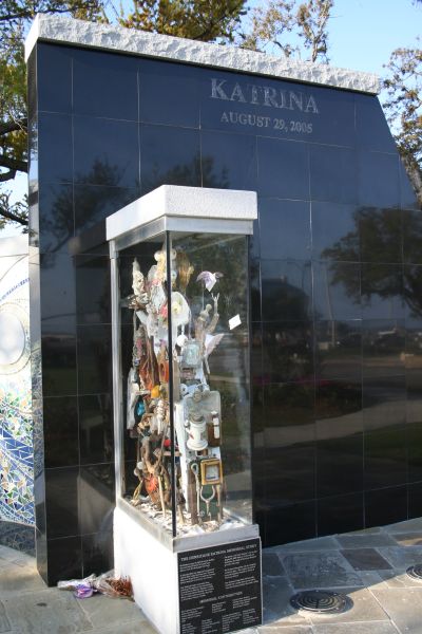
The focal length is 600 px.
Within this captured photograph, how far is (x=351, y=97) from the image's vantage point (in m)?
6.44

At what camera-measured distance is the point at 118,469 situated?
17.3ft

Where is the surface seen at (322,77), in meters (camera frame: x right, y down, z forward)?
(1.17, -2.51, 6.27)

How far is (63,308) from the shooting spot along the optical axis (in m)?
5.20

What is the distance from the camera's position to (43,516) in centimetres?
511

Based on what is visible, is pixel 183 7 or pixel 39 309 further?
pixel 183 7

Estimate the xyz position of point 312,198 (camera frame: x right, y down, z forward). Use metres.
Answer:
(1.05, -1.23, 6.18)

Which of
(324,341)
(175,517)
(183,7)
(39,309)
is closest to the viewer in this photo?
(175,517)

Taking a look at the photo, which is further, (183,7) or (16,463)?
(183,7)

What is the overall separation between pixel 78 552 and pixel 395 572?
2771mm

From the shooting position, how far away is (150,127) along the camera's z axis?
557cm

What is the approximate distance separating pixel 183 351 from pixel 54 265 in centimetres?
159

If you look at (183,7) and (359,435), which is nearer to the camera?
(359,435)

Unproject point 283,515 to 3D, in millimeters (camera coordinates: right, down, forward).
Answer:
(719, 1967, 5941)

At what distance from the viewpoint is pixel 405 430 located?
6652 mm

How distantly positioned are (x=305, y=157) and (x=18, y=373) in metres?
3.59

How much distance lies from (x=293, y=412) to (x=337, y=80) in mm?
3511

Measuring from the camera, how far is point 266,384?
5.89 m

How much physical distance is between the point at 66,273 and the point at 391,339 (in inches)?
141

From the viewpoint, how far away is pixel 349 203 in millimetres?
6395

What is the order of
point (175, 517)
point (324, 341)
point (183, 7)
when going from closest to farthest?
1. point (175, 517)
2. point (324, 341)
3. point (183, 7)

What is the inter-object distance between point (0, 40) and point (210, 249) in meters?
10.4

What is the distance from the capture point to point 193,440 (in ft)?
14.2
